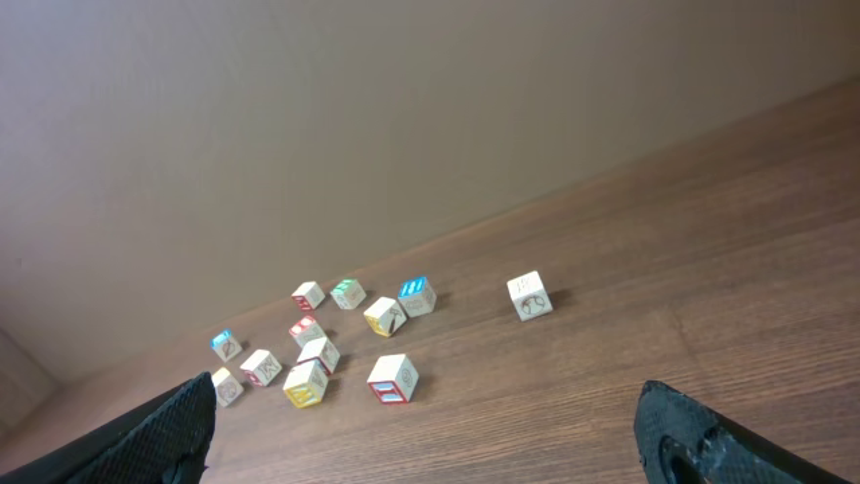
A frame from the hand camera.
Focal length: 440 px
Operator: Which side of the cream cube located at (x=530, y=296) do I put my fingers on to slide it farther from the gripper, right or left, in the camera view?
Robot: left
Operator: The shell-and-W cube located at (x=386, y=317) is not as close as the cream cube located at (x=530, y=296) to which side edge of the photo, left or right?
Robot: right
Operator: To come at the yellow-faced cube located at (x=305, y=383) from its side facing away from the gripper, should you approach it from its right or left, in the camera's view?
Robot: left
